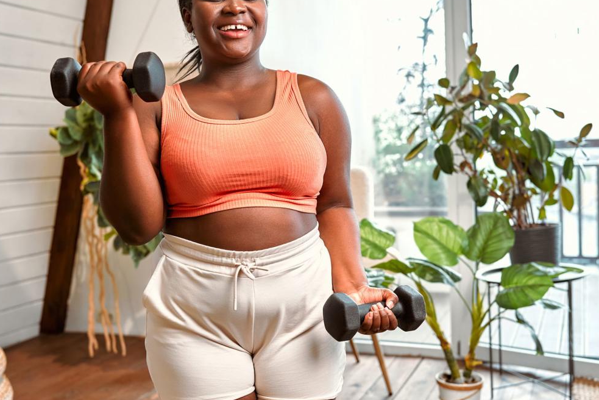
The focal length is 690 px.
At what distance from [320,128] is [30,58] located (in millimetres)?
2587

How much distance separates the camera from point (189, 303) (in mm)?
1030

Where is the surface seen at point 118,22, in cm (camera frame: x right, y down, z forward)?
(-95, -93, 360)

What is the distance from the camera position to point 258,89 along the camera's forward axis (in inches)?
45.3

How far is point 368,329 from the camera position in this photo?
1035mm

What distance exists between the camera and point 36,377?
124 inches

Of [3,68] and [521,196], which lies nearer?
[521,196]

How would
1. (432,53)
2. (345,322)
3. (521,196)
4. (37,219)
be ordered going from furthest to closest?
1. (37,219)
2. (432,53)
3. (521,196)
4. (345,322)

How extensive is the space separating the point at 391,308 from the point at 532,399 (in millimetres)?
1856

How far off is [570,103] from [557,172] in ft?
0.93

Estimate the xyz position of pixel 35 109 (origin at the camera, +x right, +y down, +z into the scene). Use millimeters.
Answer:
(-1323, -453, 3422)

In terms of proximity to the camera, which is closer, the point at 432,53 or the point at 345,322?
the point at 345,322

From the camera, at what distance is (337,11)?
125 inches

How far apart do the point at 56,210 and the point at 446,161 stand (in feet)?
7.20

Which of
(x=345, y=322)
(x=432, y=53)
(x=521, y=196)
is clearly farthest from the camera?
(x=432, y=53)

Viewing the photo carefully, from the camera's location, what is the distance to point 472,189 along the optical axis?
258 cm

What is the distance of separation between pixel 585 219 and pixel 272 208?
224 cm

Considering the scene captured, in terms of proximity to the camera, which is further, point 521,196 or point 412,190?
point 412,190

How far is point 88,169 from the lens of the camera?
3270 mm

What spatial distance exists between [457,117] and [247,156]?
5.50 feet

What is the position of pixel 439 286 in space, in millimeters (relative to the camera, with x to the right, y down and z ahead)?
(634, 395, 3160)

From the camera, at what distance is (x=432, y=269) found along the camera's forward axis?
2.24 meters

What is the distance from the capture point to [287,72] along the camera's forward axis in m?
1.19
